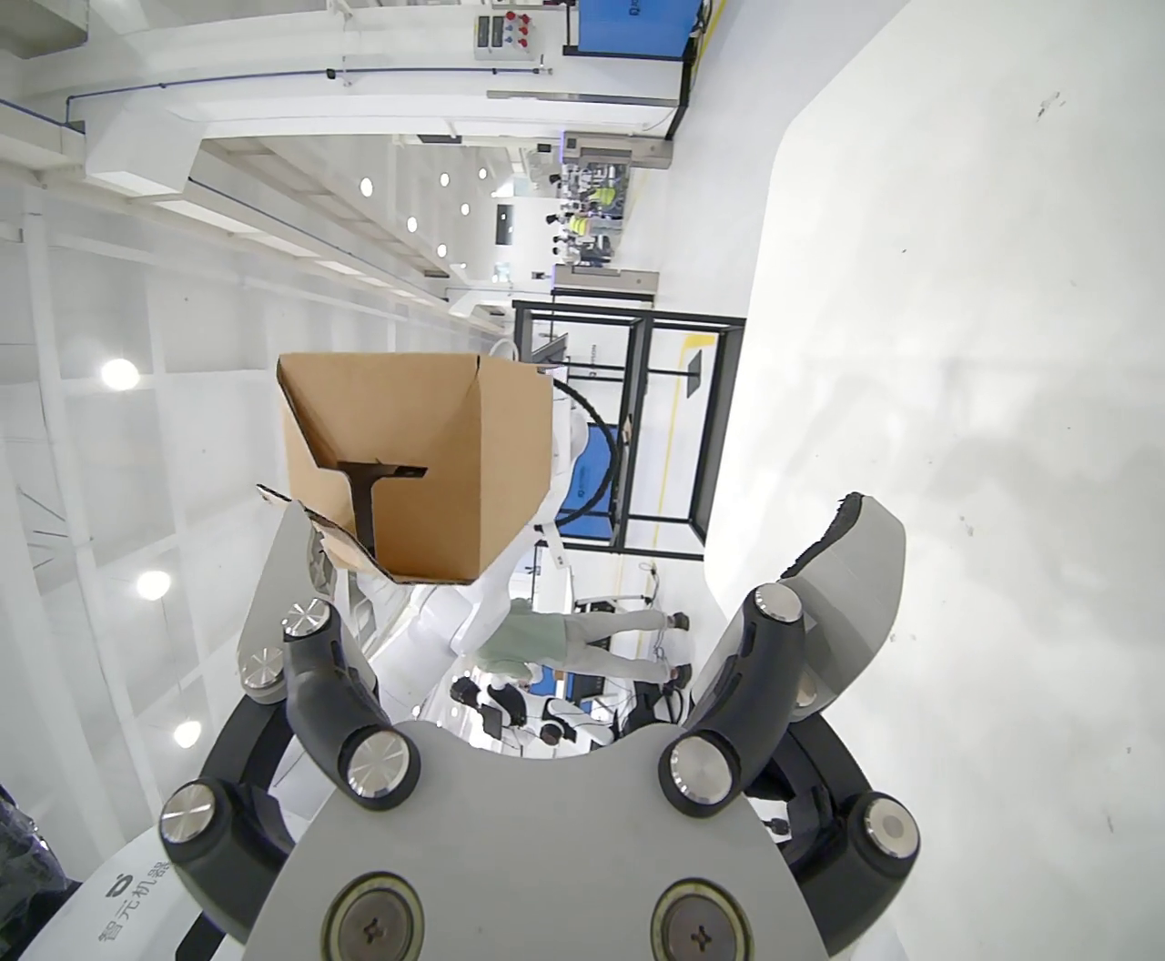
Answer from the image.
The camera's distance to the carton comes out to 15.9 centimetres.
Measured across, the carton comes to 11.4 centimetres.
